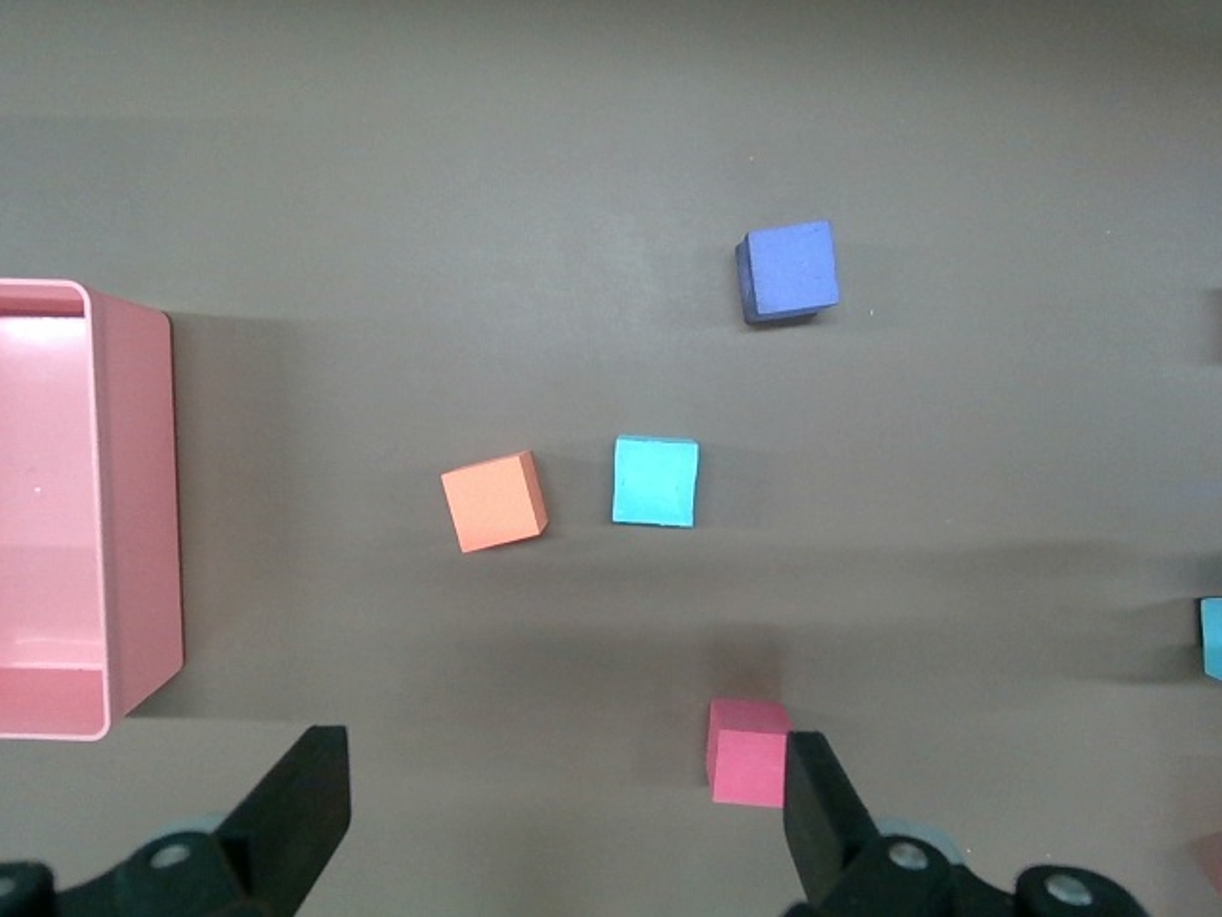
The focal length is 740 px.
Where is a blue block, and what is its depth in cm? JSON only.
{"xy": [655, 469], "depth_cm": 53.7}
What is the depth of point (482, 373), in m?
0.591
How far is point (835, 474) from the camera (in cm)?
59.4
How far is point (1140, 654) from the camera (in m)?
0.604
